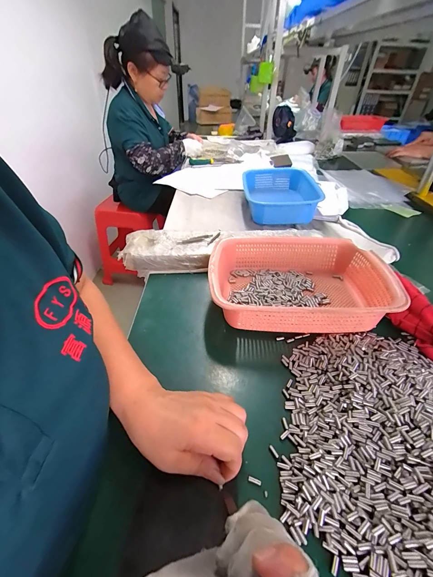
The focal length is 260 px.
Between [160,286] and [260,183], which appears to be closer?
[160,286]

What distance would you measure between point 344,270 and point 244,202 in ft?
1.356

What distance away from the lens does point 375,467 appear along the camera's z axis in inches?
10.85

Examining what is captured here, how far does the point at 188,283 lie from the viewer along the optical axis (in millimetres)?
525

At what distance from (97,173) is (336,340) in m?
1.975

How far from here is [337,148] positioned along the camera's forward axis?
1.208 m

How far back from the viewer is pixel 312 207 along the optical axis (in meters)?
0.694

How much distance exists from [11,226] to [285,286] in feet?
1.402

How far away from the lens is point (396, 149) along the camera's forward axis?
51.27 inches

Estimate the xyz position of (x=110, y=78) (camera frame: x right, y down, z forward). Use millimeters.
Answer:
(-422, -836, 1042)

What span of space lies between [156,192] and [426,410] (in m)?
1.203

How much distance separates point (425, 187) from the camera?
86.8 cm

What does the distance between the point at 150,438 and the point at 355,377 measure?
0.262 m

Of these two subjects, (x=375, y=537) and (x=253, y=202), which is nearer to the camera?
(x=375, y=537)

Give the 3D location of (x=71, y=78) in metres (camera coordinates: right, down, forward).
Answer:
(-0.905, -1.308, 1.628)

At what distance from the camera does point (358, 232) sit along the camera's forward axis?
687 millimetres

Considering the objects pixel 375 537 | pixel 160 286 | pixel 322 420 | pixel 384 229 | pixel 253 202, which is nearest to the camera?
pixel 375 537

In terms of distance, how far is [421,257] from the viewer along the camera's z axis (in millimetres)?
655

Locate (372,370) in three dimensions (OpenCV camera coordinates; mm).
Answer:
(207, 109, 346)

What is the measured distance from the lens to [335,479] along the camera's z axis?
272 millimetres

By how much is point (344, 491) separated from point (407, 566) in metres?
0.061

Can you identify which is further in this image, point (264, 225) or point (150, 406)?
point (264, 225)

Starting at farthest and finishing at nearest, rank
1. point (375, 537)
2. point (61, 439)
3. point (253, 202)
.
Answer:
point (253, 202) > point (375, 537) > point (61, 439)
